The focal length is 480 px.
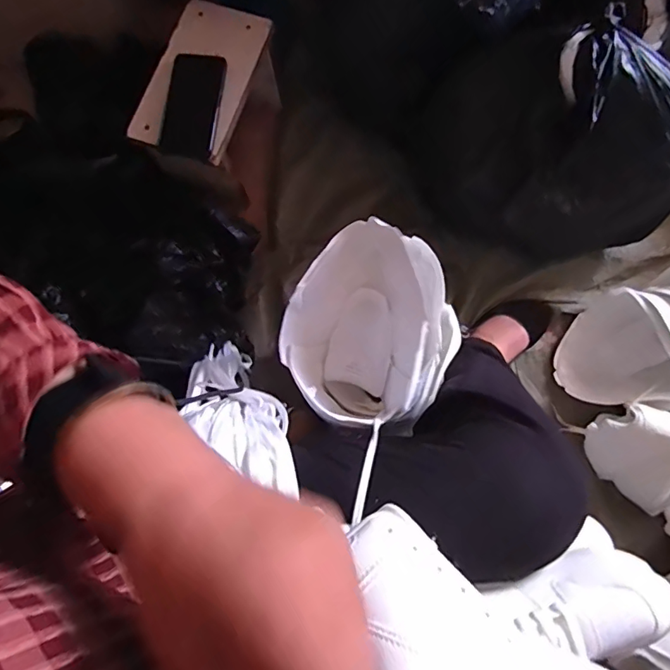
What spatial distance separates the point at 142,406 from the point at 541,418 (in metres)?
0.389

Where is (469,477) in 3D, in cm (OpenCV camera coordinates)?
(10.8, 11.3, 38.8)

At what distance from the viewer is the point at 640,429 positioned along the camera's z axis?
2.329 feet

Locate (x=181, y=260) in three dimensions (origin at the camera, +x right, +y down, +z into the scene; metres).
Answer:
(-0.251, -0.125, 0.806)

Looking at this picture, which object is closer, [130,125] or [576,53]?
[576,53]

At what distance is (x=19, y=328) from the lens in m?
0.261

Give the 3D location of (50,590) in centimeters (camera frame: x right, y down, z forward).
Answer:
(-12.6, 11.3, 23.1)

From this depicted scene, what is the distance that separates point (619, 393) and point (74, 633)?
81.7 cm

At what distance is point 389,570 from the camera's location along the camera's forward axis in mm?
254

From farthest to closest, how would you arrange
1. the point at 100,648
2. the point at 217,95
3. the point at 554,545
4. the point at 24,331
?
the point at 217,95, the point at 554,545, the point at 24,331, the point at 100,648

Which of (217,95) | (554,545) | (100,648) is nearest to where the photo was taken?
(100,648)

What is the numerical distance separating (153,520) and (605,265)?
903 millimetres

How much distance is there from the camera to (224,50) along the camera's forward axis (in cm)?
75.0

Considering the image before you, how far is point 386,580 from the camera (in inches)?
9.88

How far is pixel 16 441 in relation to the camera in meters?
0.239

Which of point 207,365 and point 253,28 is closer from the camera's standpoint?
point 207,365

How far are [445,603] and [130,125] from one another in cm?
74.6

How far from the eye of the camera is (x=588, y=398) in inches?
31.95

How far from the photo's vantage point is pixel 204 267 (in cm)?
81.0

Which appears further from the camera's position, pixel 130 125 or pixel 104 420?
pixel 130 125

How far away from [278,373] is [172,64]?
51.8 centimetres

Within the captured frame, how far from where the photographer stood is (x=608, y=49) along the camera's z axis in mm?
627

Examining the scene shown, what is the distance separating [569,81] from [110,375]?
70.7 cm
